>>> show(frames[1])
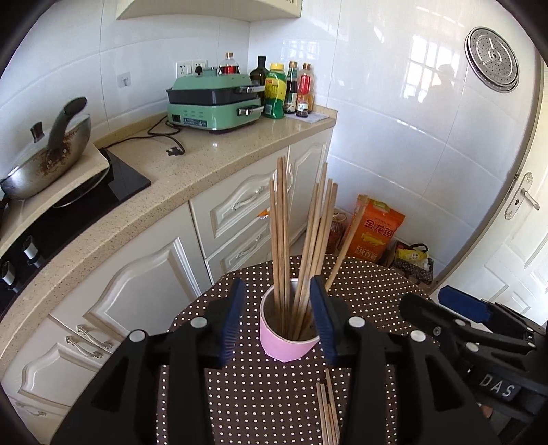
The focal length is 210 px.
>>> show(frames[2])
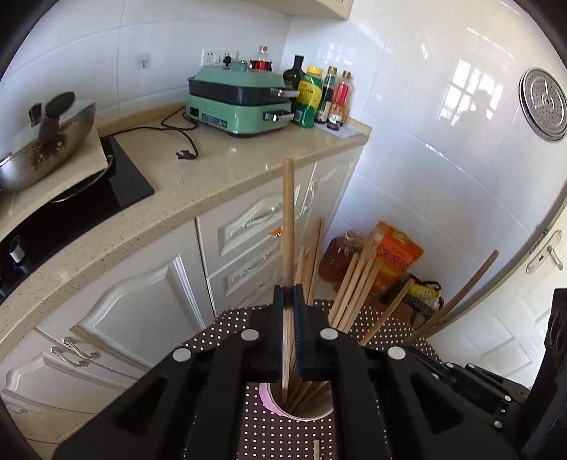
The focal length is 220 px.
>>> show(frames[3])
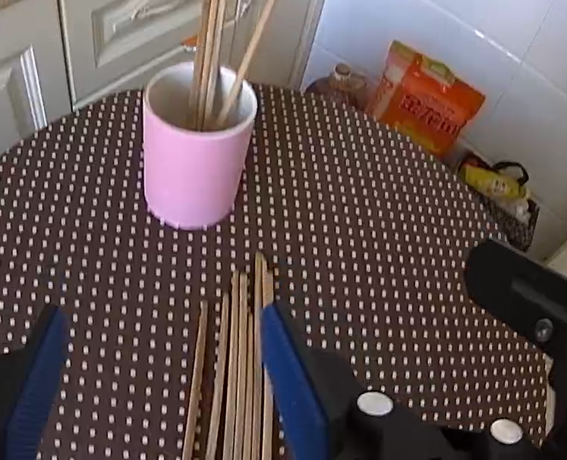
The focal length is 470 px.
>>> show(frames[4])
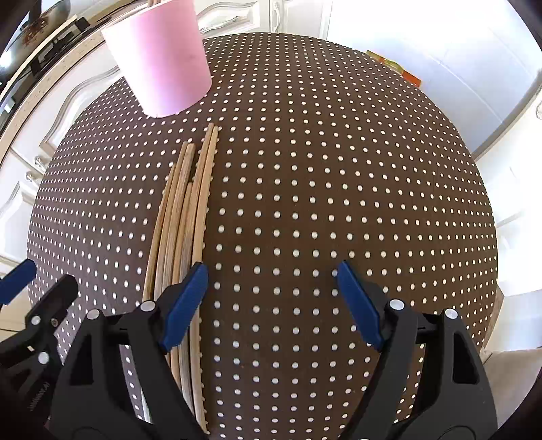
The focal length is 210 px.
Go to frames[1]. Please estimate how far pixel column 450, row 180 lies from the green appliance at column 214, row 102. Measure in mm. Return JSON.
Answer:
{"estimate_mm": 1058}
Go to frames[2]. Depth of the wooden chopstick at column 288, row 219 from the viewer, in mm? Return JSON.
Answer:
{"estimate_mm": 138}
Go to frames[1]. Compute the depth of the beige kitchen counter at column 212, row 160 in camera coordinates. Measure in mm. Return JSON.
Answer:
{"estimate_mm": 495}
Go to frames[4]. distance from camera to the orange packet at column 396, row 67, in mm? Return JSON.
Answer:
{"estimate_mm": 635}
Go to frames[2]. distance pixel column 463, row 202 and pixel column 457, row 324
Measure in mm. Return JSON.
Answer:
{"estimate_mm": 643}
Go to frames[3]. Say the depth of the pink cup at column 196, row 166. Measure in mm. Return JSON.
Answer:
{"estimate_mm": 336}
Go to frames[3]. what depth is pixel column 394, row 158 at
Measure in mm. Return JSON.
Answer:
{"estimate_mm": 506}
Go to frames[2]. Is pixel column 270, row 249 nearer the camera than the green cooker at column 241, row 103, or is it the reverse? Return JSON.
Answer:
{"estimate": "green cooker at column 241, row 103"}
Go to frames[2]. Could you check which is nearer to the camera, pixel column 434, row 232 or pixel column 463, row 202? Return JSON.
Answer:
{"estimate": "pixel column 463, row 202"}
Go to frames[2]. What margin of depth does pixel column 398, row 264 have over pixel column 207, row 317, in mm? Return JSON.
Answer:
{"estimate_mm": 313}
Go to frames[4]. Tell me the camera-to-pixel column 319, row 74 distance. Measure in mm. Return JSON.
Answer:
{"estimate_mm": 204}
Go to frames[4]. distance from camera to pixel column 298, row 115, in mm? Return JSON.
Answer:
{"estimate_mm": 180}
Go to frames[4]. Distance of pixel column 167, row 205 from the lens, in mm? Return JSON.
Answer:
{"estimate_mm": 143}
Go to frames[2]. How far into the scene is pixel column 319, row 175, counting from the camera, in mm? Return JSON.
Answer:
{"estimate_mm": 741}
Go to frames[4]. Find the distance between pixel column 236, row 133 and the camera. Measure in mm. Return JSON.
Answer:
{"estimate_mm": 173}
